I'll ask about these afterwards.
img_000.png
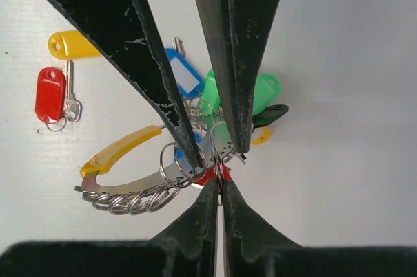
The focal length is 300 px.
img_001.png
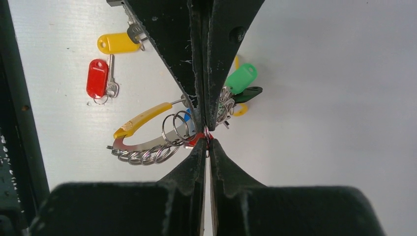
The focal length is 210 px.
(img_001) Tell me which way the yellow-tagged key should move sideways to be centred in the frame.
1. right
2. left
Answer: 1
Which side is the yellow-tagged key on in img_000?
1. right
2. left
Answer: 2
